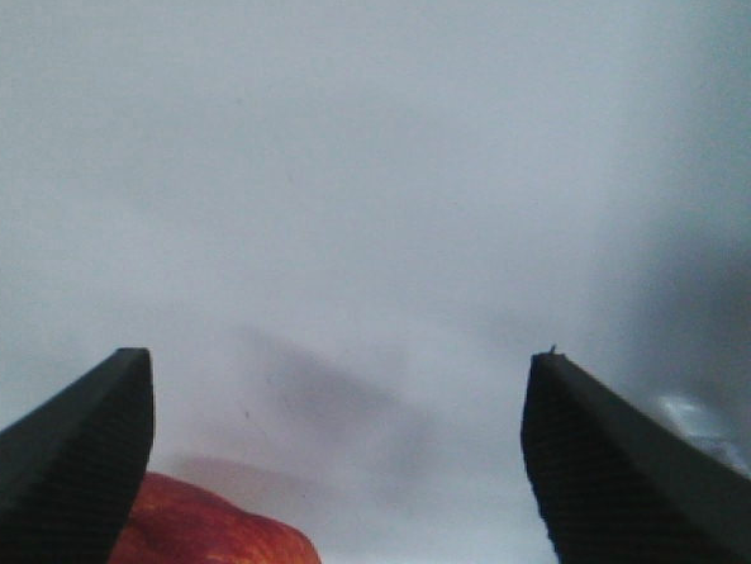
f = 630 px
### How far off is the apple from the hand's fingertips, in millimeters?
Approximately 81 millimeters

